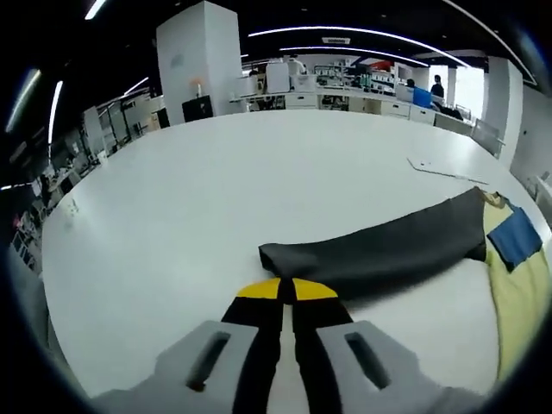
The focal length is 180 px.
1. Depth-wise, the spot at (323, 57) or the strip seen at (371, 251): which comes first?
strip seen at (371, 251)
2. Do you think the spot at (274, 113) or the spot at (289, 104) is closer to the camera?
spot at (274, 113)
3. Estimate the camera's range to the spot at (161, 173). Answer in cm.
40.2
